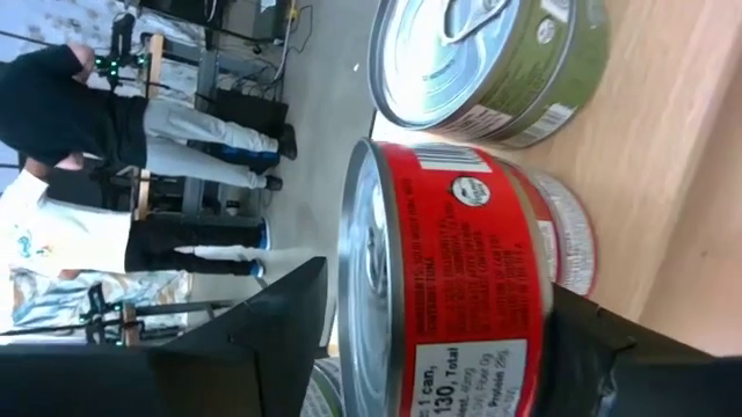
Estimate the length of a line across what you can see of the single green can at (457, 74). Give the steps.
Physical size ≈ 10.1 cm
Edges: (369, 74), (602, 74)
Apparent size = 602 - 369 = 233 px
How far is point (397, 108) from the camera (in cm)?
16.8
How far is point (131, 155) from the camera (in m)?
1.98
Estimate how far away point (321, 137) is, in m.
2.20
